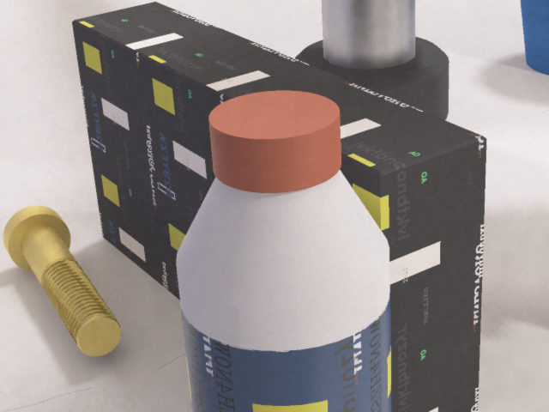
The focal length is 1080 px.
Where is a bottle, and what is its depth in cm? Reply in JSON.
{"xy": [284, 269], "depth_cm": 24.1}
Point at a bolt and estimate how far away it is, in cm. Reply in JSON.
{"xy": [62, 277], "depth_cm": 38.5}
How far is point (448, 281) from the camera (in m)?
0.30
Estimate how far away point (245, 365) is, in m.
0.25
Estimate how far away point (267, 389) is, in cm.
25.1
